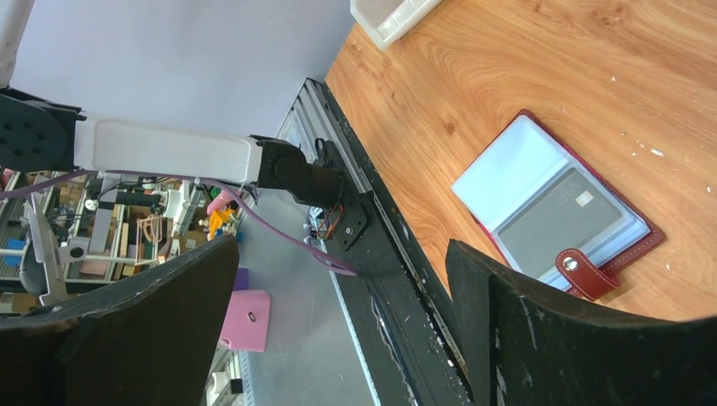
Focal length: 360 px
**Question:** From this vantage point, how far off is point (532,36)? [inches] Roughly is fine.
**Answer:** 14 in

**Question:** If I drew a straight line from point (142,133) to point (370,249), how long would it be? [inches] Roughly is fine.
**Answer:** 12 in

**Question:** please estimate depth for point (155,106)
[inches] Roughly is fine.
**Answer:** 27 in

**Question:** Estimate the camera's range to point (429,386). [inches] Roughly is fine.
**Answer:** 15 in

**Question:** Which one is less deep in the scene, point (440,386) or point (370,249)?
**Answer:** point (440,386)

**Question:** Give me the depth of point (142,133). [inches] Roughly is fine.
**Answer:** 16 in

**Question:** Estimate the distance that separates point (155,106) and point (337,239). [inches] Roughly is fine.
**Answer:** 18 in

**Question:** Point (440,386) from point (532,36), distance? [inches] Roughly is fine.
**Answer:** 14 in

